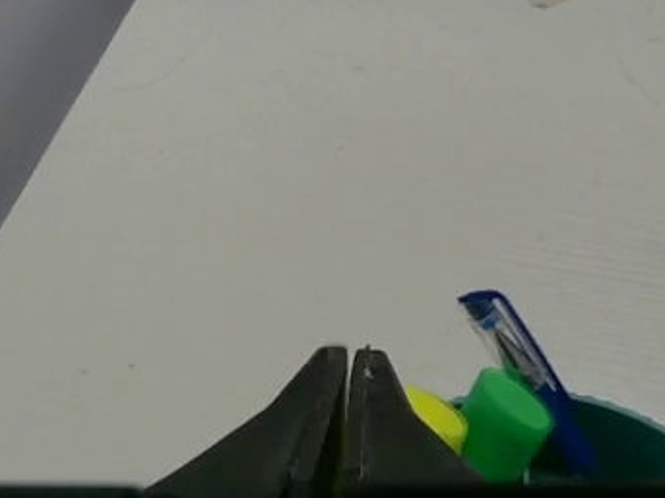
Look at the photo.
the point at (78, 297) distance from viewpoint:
407 millimeters.
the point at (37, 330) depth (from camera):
402 millimeters.
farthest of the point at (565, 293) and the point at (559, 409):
The point at (565, 293).
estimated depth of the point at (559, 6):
441 millimeters.
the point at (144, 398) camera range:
368 millimeters.
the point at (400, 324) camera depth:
360 millimeters.
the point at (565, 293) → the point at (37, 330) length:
267 millimeters.
